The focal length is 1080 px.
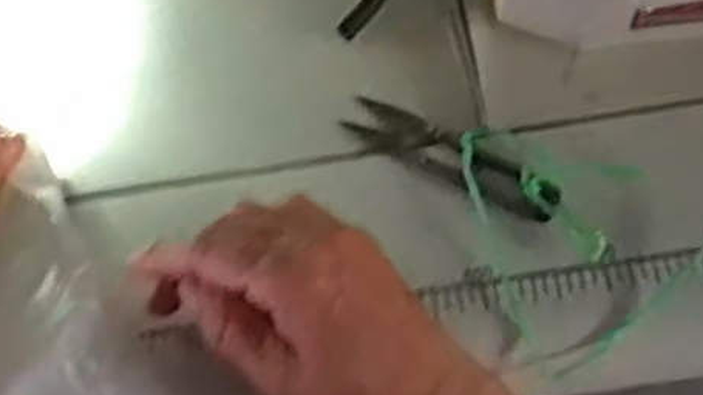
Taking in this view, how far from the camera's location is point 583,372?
42.8cm

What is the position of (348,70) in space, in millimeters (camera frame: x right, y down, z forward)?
(-1, -57, 478)

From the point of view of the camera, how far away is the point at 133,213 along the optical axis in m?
0.450

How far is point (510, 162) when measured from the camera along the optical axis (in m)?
0.450

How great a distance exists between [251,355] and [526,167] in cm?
14.2

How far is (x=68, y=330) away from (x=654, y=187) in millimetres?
240

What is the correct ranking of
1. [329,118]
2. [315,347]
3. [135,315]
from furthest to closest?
[329,118], [135,315], [315,347]

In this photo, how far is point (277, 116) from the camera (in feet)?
1.546

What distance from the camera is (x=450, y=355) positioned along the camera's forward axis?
400 millimetres

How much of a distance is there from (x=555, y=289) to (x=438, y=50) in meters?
0.121

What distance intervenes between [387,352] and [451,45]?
0.526 ft

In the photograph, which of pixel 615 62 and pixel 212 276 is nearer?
pixel 212 276

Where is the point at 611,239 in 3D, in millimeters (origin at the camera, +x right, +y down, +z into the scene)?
(105, 17, 443)

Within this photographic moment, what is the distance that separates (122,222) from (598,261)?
0.196 metres

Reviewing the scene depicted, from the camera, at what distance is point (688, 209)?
44.3cm

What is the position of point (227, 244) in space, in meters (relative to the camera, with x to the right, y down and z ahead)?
(-0.044, 0.017, 0.382)

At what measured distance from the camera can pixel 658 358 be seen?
1.425 ft

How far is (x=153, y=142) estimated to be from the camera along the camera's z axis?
482mm

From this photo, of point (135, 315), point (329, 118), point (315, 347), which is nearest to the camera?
point (315, 347)

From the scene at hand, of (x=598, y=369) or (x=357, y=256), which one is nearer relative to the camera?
(x=357, y=256)

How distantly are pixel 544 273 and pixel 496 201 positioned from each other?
35mm

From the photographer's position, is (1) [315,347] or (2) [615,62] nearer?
(1) [315,347]

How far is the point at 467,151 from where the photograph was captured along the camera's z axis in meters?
0.449
